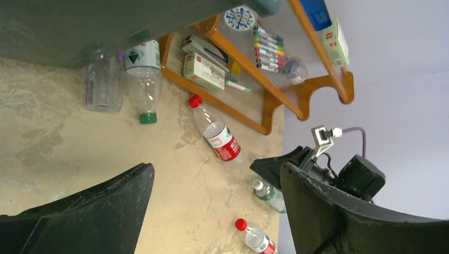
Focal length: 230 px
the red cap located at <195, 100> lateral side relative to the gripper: left
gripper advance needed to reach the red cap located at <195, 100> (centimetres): 32.3
